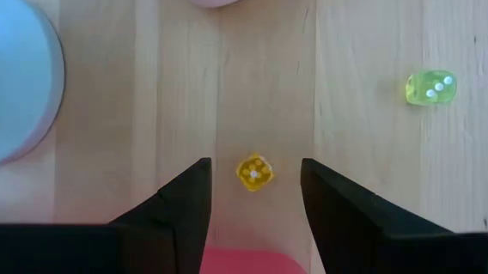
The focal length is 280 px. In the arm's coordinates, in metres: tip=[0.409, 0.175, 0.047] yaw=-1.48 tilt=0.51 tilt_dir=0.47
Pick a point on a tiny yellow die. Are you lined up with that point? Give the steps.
Tiny yellow die: pixel (253, 172)
Spot straight below the gripper: (259, 168)
Error right in the image ≈ -0.003 m
Error up in the image ≈ -0.002 m
Image right, in the arm's axes = (cos(yaw), sin(yaw)) = (cos(-1.48), sin(-1.48)) = (0.091, -0.996)
Image up, in the arm's axes = (-sin(yaw), cos(yaw)) = (0.996, 0.091)
Move = error right × image right + error up × image up = -0.003 × (0.091, -0.996) + (-0.002) × (0.996, 0.091) = (-0.002, 0.003) m
New position = tip + move = (0.409, 0.175) + (-0.002, 0.003) = (0.407, 0.178) m
Distance to move = √((-0.002)² + 0.003²) = 0.004 m
Lined up (within 0.02 m)? 0.004 < 0.02, so yes
